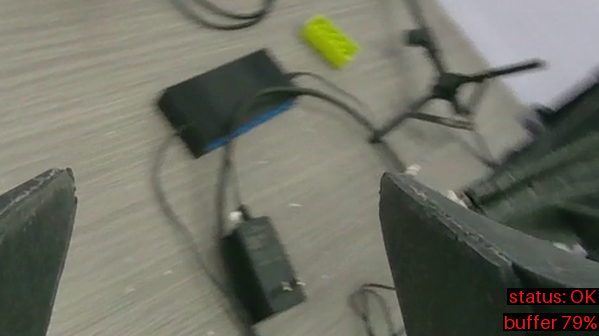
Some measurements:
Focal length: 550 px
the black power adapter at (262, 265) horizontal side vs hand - Right.
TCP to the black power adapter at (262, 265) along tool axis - 0.098 meters.
